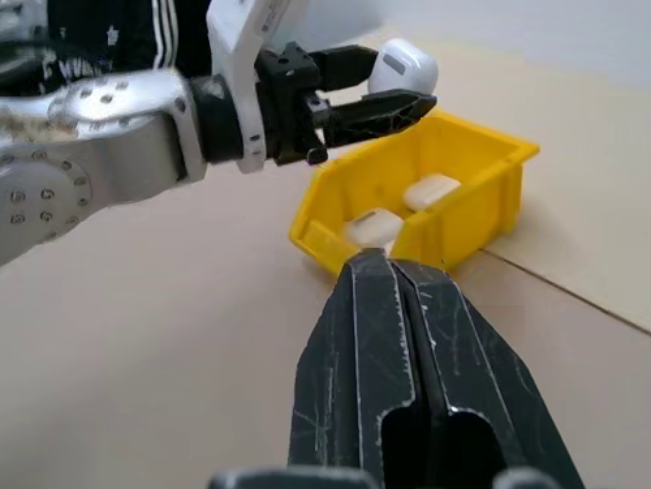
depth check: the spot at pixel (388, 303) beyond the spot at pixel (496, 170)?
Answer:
no
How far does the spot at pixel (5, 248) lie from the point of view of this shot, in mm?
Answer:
It's 256 mm away.
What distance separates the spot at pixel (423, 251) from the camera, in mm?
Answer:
It's 356 mm away.
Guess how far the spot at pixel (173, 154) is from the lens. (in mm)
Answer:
Close to 279 mm.
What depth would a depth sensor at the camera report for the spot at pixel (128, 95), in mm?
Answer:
I'd estimate 267 mm.
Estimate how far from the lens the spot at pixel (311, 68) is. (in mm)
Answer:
The spot at pixel (311, 68) sits about 297 mm away.
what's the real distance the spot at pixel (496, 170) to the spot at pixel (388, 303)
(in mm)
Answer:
approx 330 mm
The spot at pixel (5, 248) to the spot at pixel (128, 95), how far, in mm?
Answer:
My estimate is 96 mm.
